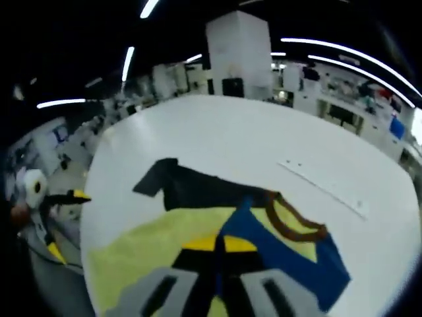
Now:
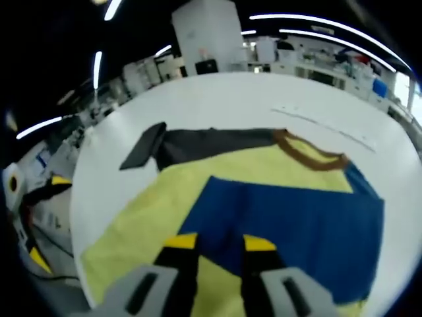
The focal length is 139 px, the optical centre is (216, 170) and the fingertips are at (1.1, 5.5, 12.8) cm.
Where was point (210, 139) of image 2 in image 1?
[210, 186]
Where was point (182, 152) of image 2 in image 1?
[186, 196]
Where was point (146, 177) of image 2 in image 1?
[153, 208]
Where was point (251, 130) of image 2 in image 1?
[248, 187]
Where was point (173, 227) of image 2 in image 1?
[169, 258]
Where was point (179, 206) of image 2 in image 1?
[176, 244]
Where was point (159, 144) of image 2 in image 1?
[168, 179]
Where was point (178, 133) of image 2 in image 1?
[186, 172]
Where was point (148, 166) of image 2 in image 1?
[157, 197]
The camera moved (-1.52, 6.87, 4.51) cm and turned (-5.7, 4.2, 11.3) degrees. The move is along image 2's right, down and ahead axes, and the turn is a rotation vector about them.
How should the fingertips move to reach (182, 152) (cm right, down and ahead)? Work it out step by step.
Same point in image 1: (186, 196)
Lens distortion: small
Without the rotation = (186, 196) rotated by (5.7, -4.2, -11.3) degrees = (180, 189)
Parallax in y = 189 - 152 = 37 px
Pixels from centre = 189 - 170 = 19 px
Depth = (focal length * move down - pixels from centre * move ahead) / parallax = (139 * 6.87 - 19 * 4.51) / 37 = (954.93 - 85.69) / 37 = 869.24 / 37 = 23.5 cm
Right of the camera = (x - centre x) * depth / focal length = (182 - 216) * 23.5 / 139 = -5.7 cm
Down from the camera = (y - centre y) * depth / focal length = (152 - 170) * 23.5 / 139 = -3.0 cm
From the fingertips = (right, down, depth) - fingertips = (-5.7, -3.0, 23.5) - (1.1, 5.5, 12.8) = (-6.8, -8.5, 10.7) cm
Would closing now pinch that exact spot? no
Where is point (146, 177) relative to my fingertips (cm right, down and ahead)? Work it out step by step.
Same point in image 1: (153, 208)
Lens distortion: too large to triangulate
Depth: about 21.7 cm
Right of the camera: about -12.1 cm
Down from the camera: about 1.2 cm
From the fingertips = (right, down, depth) - fingertips = (-12.1, 1.2, 21.7) - (1.1, 5.5, 12.8) = (-13.2, -4.3, 8.9) cm
Would closing now pinch that exact spot? no
